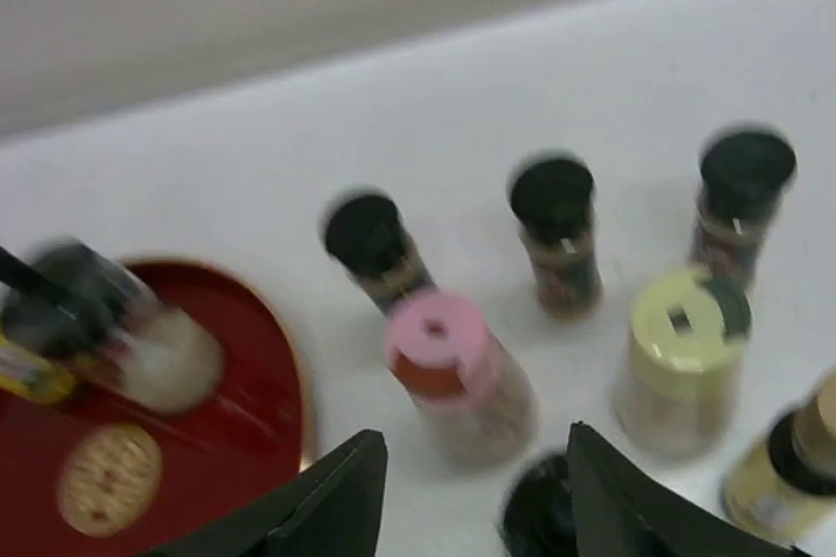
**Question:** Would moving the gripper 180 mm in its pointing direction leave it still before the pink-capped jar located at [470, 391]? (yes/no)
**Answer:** No

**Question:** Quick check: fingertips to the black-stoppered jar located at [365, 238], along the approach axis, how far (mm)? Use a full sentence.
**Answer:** Along the gripper's pointing direction, the black-stoppered jar located at [365, 238] lies ahead of the fingertips by 155 mm.

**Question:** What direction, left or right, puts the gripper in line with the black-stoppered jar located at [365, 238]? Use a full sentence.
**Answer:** To grasp the black-stoppered jar located at [365, 238], the jaws have to slide left.

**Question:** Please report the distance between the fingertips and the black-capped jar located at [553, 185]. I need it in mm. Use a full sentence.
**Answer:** The black-capped jar located at [553, 185] sits 174 mm from the gripper's fingertips.

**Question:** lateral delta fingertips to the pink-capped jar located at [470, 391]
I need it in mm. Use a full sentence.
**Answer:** The off-center distance of the pink-capped jar located at [470, 391] from the gripper centerline is 6 mm left.

